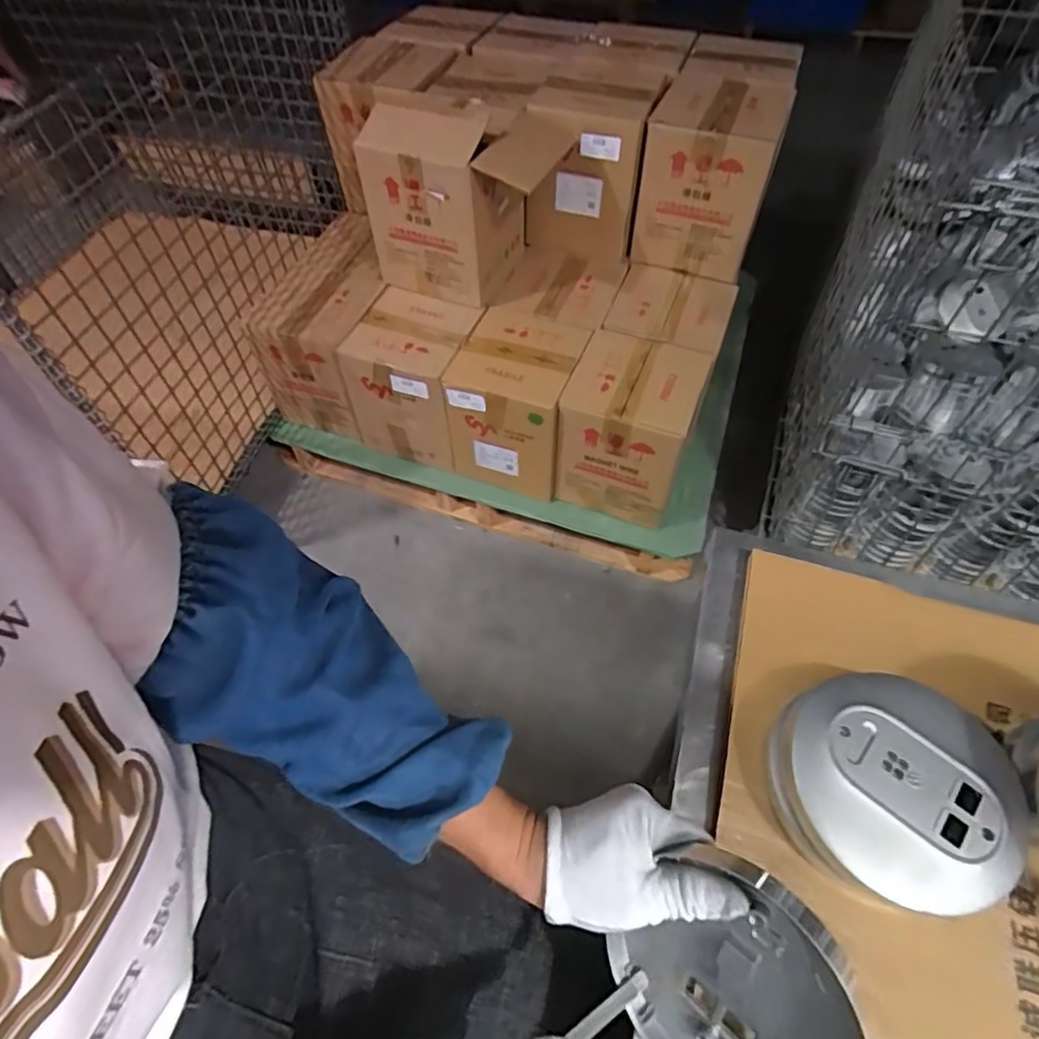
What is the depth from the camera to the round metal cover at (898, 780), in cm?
38.5
